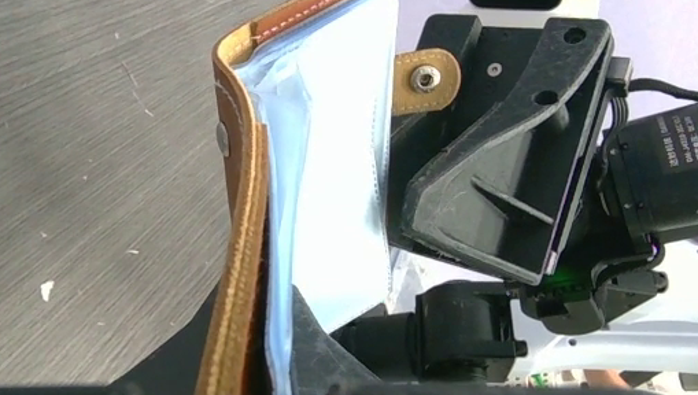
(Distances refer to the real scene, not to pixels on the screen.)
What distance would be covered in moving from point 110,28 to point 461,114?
0.239 metres

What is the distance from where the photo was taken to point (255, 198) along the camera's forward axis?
0.089 metres

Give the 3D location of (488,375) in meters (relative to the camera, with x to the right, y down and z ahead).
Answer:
(0.108, 0.140, 0.481)

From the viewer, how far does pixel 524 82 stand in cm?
21.5

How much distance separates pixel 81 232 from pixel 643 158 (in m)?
0.279

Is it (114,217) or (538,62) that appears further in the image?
(114,217)

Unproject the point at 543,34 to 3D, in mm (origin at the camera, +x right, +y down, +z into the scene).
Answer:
(70, -59, 231)

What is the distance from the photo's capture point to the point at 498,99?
228mm

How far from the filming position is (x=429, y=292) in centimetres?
52.0

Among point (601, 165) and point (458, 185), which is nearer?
point (458, 185)

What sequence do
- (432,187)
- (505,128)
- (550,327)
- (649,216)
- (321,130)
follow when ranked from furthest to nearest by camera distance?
1. (550,327)
2. (649,216)
3. (505,128)
4. (432,187)
5. (321,130)

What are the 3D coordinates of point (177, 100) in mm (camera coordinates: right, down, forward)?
(-119, -67, 401)

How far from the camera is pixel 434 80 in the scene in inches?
8.09

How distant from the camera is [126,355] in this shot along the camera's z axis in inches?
12.06

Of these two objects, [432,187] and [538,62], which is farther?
[538,62]

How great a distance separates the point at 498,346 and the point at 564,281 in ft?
0.479

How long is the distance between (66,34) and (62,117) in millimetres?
51

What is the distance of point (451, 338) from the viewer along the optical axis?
19.04 inches

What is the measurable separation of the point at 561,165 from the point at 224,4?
14.07 inches

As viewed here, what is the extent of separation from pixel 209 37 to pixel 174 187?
14.3 centimetres

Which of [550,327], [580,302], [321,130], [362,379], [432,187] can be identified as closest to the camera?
[362,379]

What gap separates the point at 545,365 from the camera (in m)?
0.476

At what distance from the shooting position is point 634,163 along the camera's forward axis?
0.298m
